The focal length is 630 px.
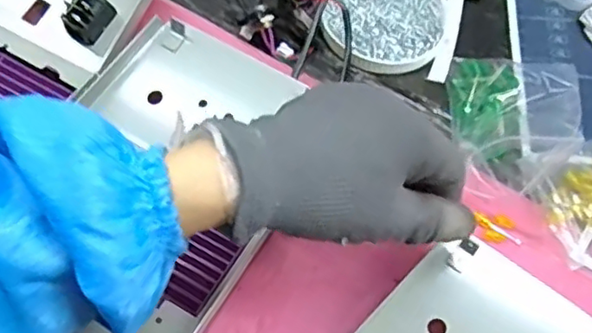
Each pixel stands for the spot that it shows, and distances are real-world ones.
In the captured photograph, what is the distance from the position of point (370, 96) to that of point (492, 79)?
204mm

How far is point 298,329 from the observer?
37.1cm

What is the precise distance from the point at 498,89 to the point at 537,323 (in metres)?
0.184

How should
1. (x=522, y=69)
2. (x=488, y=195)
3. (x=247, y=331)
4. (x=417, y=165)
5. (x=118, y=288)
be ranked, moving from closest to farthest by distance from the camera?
1. (x=118, y=288)
2. (x=417, y=165)
3. (x=247, y=331)
4. (x=488, y=195)
5. (x=522, y=69)

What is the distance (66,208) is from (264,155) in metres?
0.083

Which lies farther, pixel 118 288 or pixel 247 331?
pixel 247 331

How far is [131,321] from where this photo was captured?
10.38 inches

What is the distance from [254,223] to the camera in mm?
268

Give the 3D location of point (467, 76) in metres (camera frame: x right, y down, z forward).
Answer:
(0.127, -0.066, 0.465)

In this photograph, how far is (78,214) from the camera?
0.777ft

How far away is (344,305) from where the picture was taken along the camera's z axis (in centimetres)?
37.7

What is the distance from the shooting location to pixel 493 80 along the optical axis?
46.3 centimetres

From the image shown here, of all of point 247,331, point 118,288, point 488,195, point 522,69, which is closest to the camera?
point 118,288

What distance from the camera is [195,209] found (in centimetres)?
26.8

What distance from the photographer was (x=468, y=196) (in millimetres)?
407

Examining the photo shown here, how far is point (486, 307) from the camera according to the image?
0.352m

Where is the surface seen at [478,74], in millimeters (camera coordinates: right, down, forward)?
(136, -68, 466)

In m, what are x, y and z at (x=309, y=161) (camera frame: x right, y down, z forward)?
(0.006, -0.002, 0.275)

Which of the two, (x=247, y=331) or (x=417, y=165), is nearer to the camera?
(x=417, y=165)

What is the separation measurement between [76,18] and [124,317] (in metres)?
0.243

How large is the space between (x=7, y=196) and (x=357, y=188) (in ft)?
0.495
